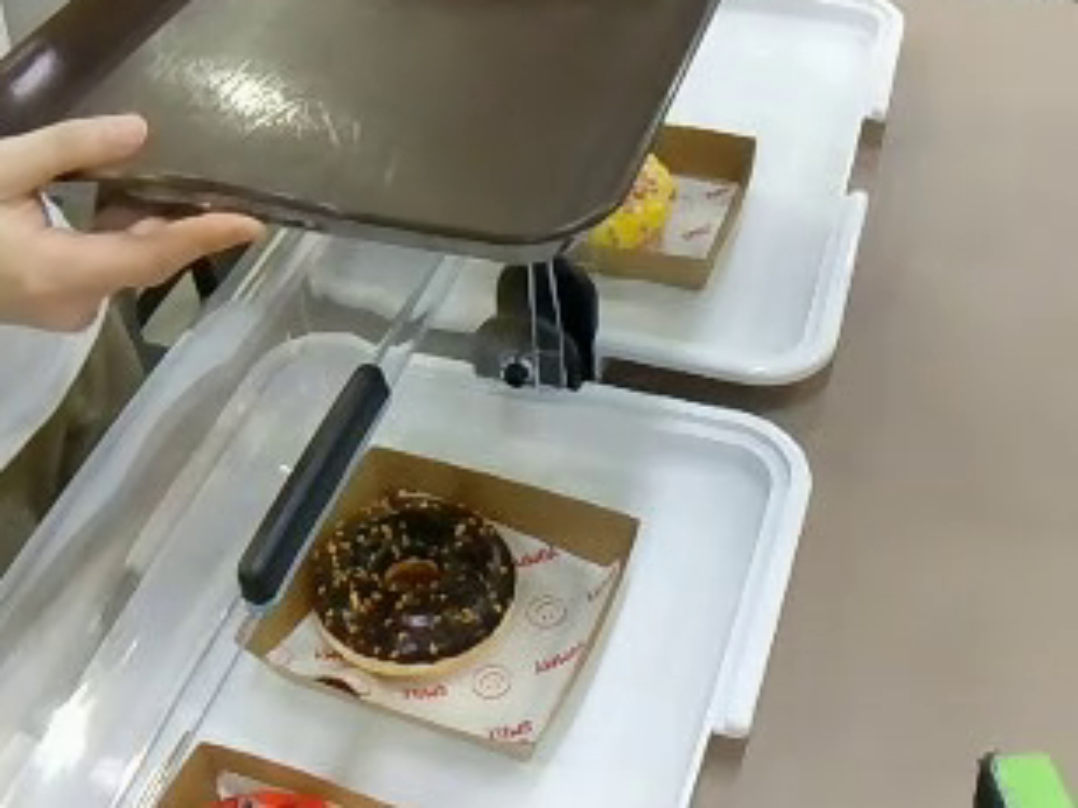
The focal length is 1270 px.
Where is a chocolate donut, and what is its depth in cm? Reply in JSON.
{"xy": [414, 578], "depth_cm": 56.4}
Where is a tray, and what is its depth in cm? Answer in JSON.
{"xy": [334, 75], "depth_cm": 50.5}
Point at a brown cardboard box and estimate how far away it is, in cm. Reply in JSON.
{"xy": [670, 267], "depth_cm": 71.5}
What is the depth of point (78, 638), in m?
0.577
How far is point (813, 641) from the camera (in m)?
0.568
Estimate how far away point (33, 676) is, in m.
0.549
